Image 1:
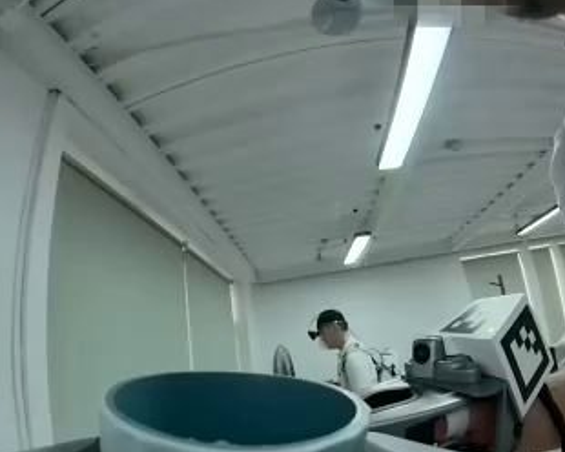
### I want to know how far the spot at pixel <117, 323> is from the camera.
Measured from the camera, the spot at pixel <117, 323> is 1.39 meters away.

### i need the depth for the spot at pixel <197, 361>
The range from the camera to the spot at pixel <197, 361> is 2.39 meters.

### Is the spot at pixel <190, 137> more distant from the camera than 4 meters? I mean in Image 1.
nope

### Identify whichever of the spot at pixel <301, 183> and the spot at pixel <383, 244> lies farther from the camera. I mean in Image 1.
Comparing the spot at pixel <301, 183> with the spot at pixel <383, 244>, the object at greater depth is the spot at pixel <383, 244>.

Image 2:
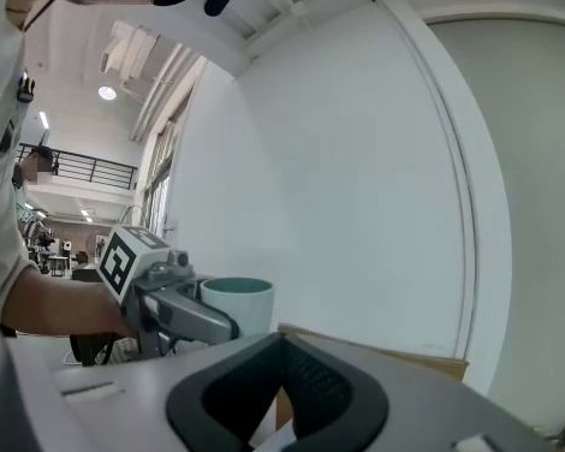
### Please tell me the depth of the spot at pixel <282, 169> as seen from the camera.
The spot at pixel <282, 169> has a depth from the camera of 0.78 meters.

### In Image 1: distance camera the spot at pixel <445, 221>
The picture puts the spot at pixel <445, 221> at a depth of 3.95 meters.

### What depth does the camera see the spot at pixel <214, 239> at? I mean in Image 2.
From where the picture was taken, the spot at pixel <214, 239> is about 1.04 meters away.

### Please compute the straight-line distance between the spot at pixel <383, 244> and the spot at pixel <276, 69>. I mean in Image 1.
The segment joining the spot at pixel <383, 244> and the spot at pixel <276, 69> has a length of 3.57 meters.

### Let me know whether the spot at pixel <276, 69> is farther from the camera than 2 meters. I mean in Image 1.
nope

